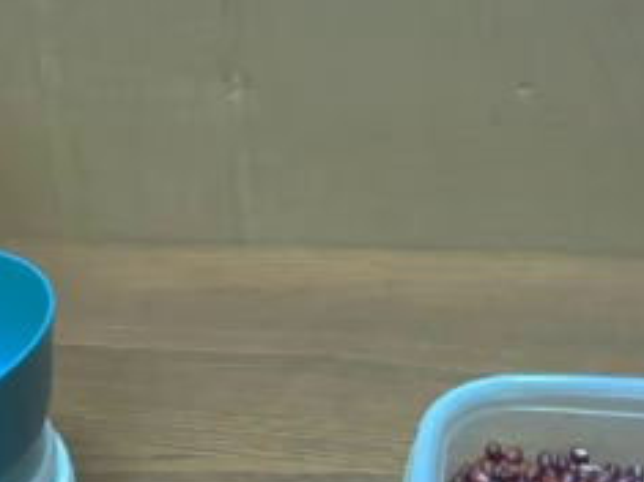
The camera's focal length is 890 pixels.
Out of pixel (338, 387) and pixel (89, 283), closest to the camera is pixel (338, 387).
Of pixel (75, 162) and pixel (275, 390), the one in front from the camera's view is pixel (275, 390).
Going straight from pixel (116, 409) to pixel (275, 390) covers 8.6 centimetres.
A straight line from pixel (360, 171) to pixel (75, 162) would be 21.6 centimetres long.
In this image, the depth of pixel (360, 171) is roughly 63.0 centimetres.
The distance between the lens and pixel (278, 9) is 59.5 centimetres.
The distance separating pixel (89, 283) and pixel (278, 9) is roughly 22.8 centimetres.
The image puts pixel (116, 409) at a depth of 46.4 centimetres.
